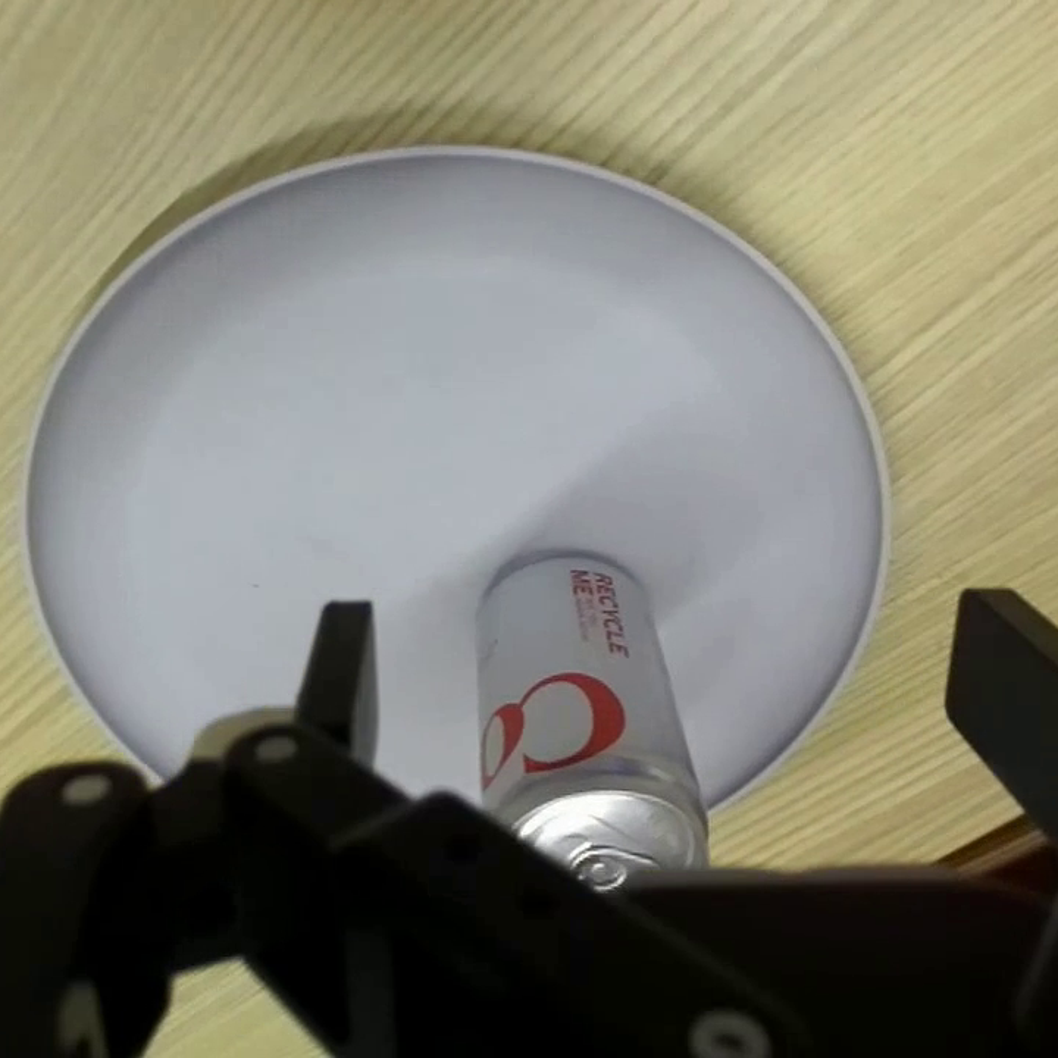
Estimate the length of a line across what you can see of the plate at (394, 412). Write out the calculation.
Real size ≈ 25.4 cm
Opposite edges: (29, 446), (883, 494)
Apparent size = √((883 − 29)² + (494 − 446)²) = 855 px
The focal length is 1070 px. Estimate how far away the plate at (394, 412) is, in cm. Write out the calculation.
Depth = focal length × real size / apparent size = 1070 × 25.4 / 855 = 31.8 cm
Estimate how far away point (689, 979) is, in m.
0.073
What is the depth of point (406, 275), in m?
0.298
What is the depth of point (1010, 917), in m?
0.088
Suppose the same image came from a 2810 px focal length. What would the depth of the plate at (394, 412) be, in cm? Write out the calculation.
Depth = focal length × real size / apparent size = 2810 × 25.4 / 855 = 83.5 cm
